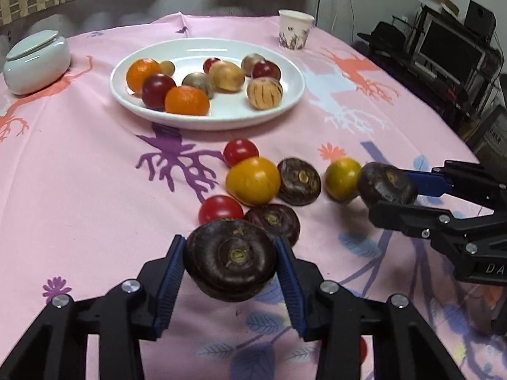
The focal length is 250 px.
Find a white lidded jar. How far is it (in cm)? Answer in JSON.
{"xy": [36, 63], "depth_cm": 26.9}
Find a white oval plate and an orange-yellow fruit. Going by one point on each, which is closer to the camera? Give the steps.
White oval plate: pixel (231, 106), depth ≈ 28.1 cm
Orange-yellow fruit: pixel (253, 180), depth ≈ 17.8 cm
Depths: 17.8 < 28.1
Closer to the camera: orange-yellow fruit
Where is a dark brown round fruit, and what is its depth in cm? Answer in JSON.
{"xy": [232, 264], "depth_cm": 9.9}
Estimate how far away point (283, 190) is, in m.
0.194
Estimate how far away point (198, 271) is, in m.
0.098
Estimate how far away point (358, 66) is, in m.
0.417
